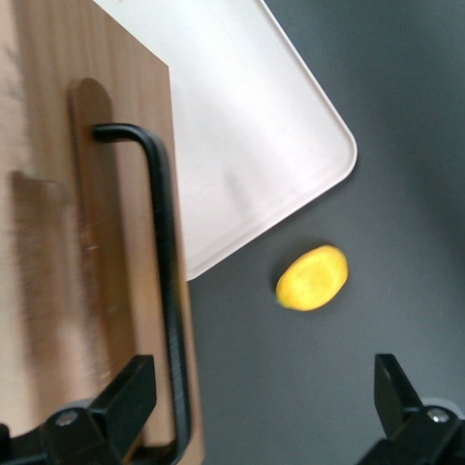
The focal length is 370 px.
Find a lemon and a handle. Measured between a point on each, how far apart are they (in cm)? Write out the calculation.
Lemon: at (317, 275), depth ≈ 39.2 cm
Handle: at (110, 133), depth ≈ 18.4 cm
Difference across the image ≈ 15.3 cm
Depth difference = 39.2 − 18.4 = 20.8 cm
Straight-line distance = √(difference across the image² + depth difference²) = √(15.3² + 20.8²) = 25.8 cm
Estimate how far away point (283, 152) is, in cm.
41.9
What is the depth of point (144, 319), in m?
0.213
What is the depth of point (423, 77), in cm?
39.4
